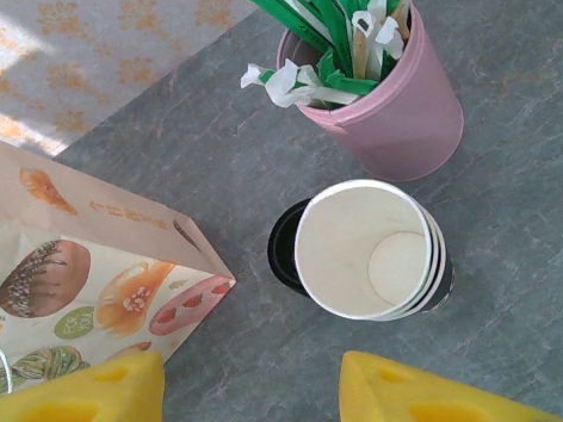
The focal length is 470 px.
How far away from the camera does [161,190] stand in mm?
600

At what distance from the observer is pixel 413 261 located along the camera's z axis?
37.7 cm

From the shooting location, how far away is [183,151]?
1.963 ft

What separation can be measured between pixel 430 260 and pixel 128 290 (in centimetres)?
25.6

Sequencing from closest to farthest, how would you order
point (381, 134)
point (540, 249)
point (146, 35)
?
point (381, 134)
point (540, 249)
point (146, 35)

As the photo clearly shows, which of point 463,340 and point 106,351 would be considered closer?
point 463,340

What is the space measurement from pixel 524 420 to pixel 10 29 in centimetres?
63.6

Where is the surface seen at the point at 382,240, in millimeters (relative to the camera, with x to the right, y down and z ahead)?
(83, 24, 392)

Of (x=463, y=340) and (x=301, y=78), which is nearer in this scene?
(x=301, y=78)

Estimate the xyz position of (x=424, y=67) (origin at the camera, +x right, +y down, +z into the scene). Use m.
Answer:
(0.096, -0.097, 0.319)

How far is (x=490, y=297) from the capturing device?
1.252 feet

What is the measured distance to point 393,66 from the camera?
1.013 feet

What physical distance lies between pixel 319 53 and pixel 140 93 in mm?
387

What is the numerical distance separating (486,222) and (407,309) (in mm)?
151

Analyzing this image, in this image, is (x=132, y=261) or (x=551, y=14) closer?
(x=132, y=261)

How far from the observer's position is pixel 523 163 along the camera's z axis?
39.4cm

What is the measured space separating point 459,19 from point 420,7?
0.149ft

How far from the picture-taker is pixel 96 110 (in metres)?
0.684

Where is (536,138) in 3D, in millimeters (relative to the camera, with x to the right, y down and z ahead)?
(209, -60, 394)

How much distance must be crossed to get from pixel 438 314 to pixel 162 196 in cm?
36.1

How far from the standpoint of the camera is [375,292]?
1.253 ft

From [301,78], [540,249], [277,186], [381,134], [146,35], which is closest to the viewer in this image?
[301,78]

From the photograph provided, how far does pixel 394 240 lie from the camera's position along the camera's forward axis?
0.388m
